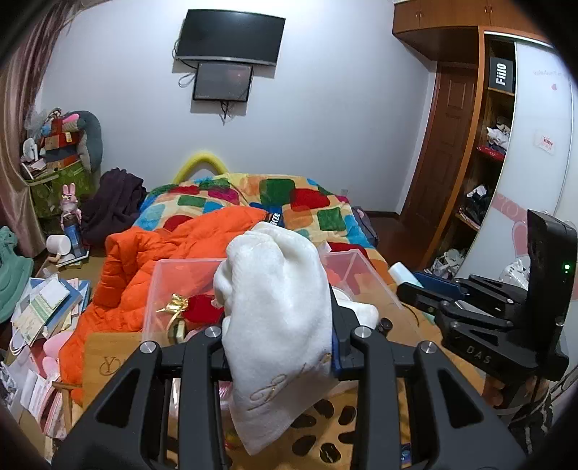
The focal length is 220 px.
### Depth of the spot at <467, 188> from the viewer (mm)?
1163 millimeters

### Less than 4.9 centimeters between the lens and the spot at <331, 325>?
no

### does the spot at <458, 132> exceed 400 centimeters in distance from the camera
no

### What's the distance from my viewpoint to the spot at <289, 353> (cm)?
7 centimeters

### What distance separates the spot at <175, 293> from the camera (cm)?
23 centimeters

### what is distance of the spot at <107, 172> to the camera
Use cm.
74 centimeters

